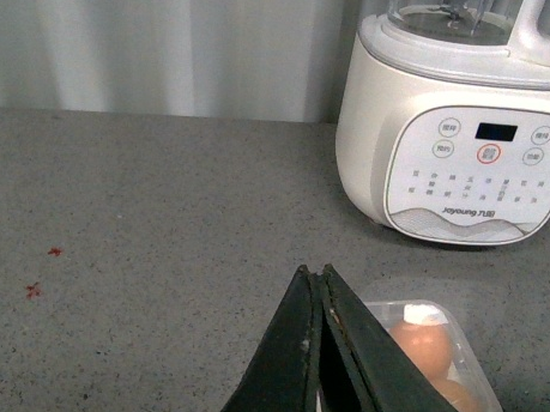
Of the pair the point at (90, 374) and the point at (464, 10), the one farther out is the point at (464, 10).
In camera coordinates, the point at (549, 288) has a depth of 17in.
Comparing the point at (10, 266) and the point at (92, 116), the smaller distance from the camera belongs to the point at (10, 266).
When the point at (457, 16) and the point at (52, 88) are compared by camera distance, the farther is the point at (52, 88).
